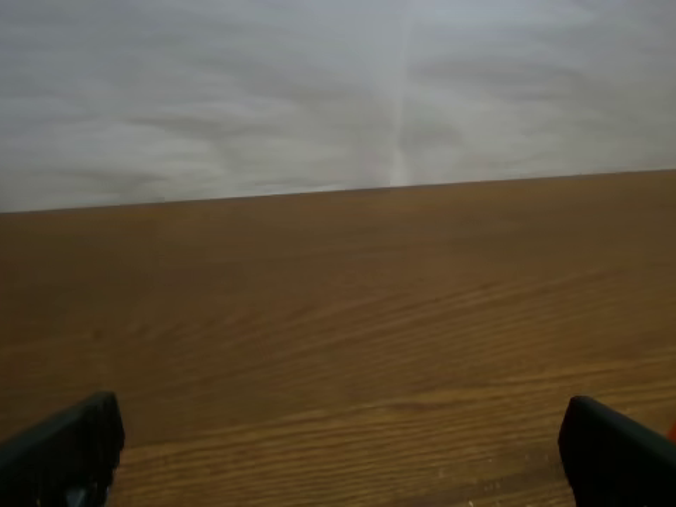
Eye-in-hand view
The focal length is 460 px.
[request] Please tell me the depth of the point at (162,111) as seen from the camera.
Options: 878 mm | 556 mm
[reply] 556 mm
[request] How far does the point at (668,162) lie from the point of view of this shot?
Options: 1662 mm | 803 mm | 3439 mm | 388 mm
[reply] 803 mm
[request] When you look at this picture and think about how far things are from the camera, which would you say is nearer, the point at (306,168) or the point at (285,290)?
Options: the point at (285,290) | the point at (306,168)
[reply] the point at (285,290)
